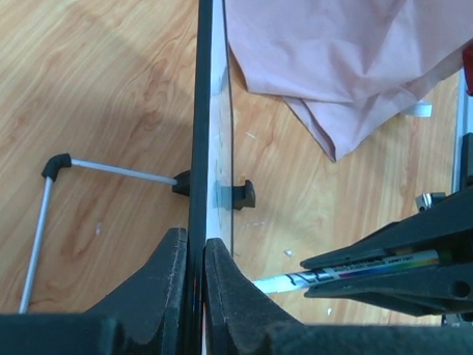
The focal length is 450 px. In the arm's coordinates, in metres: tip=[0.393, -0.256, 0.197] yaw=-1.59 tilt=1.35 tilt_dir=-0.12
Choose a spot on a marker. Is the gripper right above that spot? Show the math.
Marker: at (371, 267)
Where the gripper would land: (85, 322)
Offset right in the image ≈ 0.132 m
Offset up in the image ≈ 0.022 m
Image right, in the arm's axes = (cos(yaw), sin(yaw)) = (cos(-1.59), sin(-1.59)) = (-0.019, -1.000)
Image up, in the arm's axes = (-sin(yaw), cos(yaw)) = (1.000, -0.019)
Move = offset right * image right + offset up * image up = 0.132 * (-0.019, -1.000) + 0.022 * (1.000, -0.019) = (0.019, -0.132) m
New position = tip + move = (0.393, -0.256) + (0.019, -0.132) = (0.412, -0.388) m
Length of the move = sqrt(0.019^2 + (-0.132)^2) = 0.133 m
Lined up (within 0.02 m)? 0.133 >= 0.02, so no
